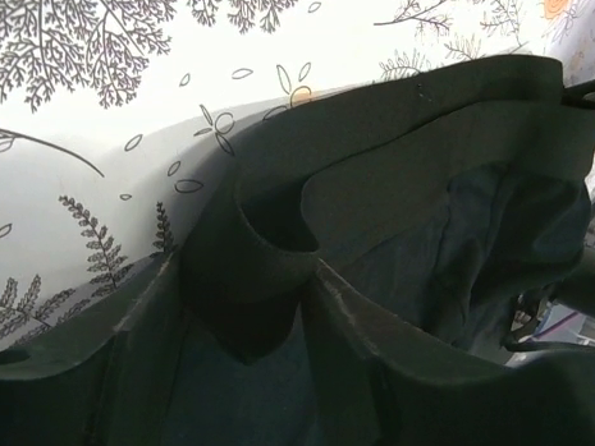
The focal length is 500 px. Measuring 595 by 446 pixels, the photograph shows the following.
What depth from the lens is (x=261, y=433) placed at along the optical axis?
21.0 centimetres

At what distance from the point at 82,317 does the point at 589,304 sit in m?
0.49

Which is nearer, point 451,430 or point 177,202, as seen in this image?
point 451,430

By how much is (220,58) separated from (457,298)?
0.705ft

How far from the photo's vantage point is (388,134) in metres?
0.20

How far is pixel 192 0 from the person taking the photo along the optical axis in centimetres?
12.0

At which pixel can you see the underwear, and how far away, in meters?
(421,150), 0.220 meters

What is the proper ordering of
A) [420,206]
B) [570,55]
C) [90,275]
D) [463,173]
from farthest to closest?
[570,55] → [463,173] → [420,206] → [90,275]

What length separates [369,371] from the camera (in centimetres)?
8.0

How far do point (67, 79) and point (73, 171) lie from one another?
0.02m

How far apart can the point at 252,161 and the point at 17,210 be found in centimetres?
7.0

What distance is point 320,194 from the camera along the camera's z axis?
7.16 inches

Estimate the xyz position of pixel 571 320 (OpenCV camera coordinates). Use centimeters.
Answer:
(31.3, 11.1, 61.3)

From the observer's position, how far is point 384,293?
0.818 ft

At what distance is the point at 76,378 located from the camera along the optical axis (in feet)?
0.21

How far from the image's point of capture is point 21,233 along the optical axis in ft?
0.36

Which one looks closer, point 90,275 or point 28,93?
point 28,93

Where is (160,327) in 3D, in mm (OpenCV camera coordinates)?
(-35, 26, 125)
